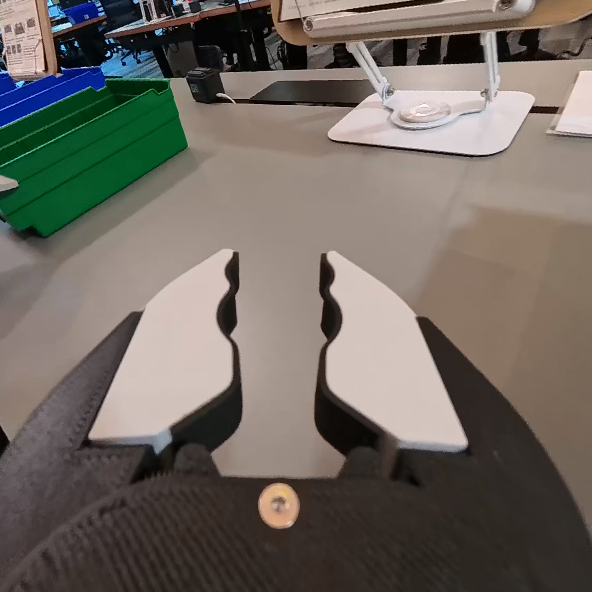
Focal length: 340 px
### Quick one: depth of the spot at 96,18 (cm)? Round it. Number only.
327

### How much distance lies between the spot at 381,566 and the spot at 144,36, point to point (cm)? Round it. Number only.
350

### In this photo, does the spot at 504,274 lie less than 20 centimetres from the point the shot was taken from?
No

